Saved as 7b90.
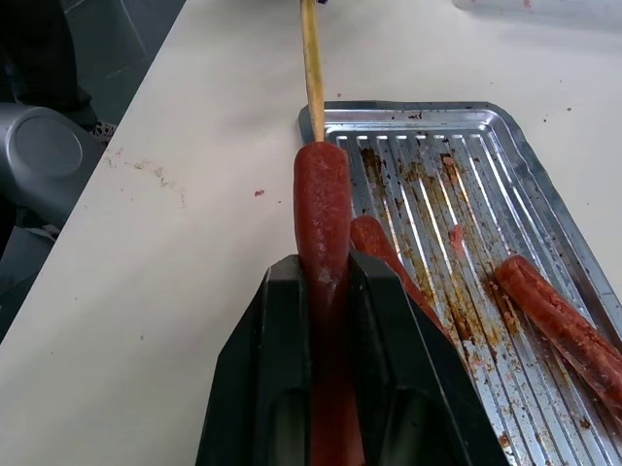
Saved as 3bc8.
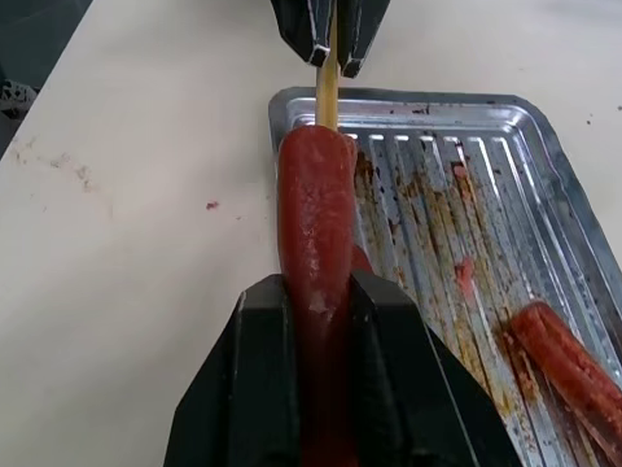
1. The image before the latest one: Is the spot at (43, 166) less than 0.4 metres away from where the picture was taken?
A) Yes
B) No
A
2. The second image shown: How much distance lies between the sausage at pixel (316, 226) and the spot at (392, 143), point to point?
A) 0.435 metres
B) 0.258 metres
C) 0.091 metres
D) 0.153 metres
D
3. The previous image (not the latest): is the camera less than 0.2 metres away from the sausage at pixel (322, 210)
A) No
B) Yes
B
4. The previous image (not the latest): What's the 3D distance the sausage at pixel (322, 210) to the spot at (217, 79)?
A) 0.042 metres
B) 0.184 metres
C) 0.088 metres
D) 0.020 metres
B
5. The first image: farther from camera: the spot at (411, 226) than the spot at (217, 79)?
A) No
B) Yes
A
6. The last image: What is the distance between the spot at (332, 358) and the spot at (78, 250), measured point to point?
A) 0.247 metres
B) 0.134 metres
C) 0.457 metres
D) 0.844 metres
B
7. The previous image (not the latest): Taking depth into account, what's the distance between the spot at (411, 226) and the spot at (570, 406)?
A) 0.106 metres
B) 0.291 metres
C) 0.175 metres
A
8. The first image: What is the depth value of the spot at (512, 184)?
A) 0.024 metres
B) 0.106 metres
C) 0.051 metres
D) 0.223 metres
D
